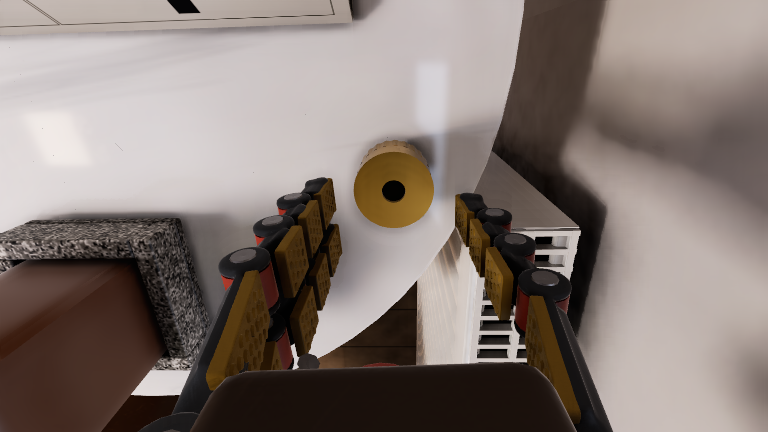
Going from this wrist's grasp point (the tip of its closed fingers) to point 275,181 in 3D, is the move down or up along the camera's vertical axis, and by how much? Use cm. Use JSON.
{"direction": "up", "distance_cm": 2.9}

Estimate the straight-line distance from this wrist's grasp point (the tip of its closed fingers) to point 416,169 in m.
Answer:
0.043

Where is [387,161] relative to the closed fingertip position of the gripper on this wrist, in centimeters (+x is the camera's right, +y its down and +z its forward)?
(-0.4, -3.6, 2.4)

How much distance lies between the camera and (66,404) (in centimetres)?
17.6

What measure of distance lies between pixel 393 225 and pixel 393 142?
0.051 m

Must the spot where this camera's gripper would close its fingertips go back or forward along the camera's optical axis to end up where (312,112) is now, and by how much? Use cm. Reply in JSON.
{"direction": "forward", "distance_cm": 4.7}

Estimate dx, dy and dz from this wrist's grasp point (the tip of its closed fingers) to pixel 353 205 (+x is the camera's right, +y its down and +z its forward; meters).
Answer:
(-0.027, -0.013, 0.071)

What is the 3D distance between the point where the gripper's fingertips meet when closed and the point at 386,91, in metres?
0.091

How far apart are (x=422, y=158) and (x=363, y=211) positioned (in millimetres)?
47

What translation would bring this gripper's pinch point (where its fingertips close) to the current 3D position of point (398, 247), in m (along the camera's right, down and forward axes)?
(0.005, 0.017, 0.083)

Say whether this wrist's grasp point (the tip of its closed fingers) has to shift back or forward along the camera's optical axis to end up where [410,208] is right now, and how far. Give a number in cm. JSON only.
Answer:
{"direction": "forward", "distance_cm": 3.5}

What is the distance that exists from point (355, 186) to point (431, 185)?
0.043 meters

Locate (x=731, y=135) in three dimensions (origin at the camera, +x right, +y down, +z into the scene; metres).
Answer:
(0.157, -0.036, 0.158)

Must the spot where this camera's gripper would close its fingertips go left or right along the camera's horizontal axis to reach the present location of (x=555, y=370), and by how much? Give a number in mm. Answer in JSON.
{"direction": "right", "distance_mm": 31}

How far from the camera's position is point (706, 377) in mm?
172

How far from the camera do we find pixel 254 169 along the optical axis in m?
0.231

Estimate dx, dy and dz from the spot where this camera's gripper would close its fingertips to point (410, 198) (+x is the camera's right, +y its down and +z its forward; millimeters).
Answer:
(9, -16, 32)

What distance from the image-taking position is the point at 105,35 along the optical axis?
0.663 feet

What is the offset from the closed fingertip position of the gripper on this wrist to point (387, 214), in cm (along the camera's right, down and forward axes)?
(-0.4, -0.7, 3.6)

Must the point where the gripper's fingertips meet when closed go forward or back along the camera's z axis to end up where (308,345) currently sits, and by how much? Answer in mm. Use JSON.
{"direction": "back", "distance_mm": 43}
